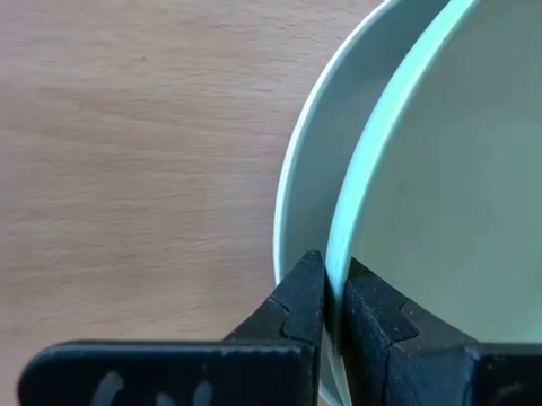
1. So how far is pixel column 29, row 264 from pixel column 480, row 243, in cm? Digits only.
15.5
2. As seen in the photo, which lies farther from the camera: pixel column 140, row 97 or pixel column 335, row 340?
pixel column 140, row 97
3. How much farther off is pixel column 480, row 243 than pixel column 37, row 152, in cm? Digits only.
3.3
